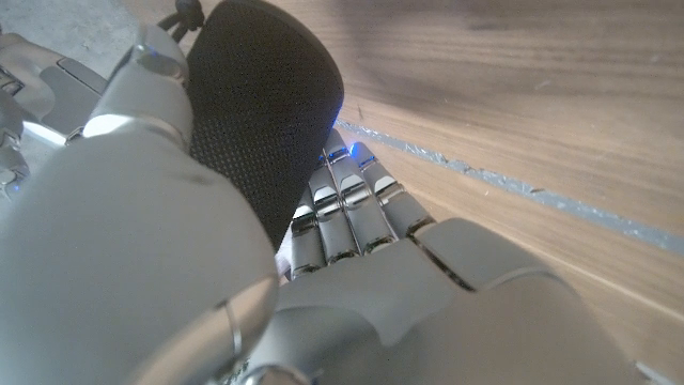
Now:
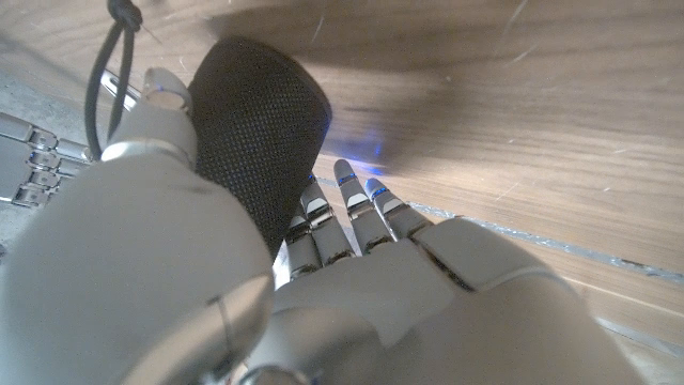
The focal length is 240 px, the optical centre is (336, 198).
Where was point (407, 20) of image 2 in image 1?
out of view
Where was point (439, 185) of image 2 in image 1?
[535, 139]
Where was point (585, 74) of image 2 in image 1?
out of view
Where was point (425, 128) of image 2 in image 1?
[556, 49]
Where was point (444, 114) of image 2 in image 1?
[588, 25]
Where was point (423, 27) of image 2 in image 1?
out of view
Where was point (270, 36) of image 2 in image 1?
out of view
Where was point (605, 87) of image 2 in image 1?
out of view
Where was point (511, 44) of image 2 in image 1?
out of view
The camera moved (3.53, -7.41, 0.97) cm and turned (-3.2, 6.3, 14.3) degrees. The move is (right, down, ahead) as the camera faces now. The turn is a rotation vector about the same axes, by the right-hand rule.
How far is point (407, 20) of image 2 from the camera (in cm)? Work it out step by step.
Match in image 1: out of view, so can't triangulate
Depth by eye ≈ 8.2 cm
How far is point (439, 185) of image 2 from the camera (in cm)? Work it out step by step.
Match in image 1: (535, 139)
Lens distortion: small
With the camera's turn undone = (535, 139) rotated by (3.2, -6.3, -14.3) degrees = (477, 88)
Parallax in y = 88 − 185 = -97 px
Pixels from centre = 88 − 198 = -110 px
Depth = (focal length × move down − pixels from centre × move ahead) / parallax = (240 × (-7.41) − (-110) × 0.97) / (-97) = (-1778.4 − (-106.7)) / (-97) = -1671.7 / (-97) = 17.2 cm
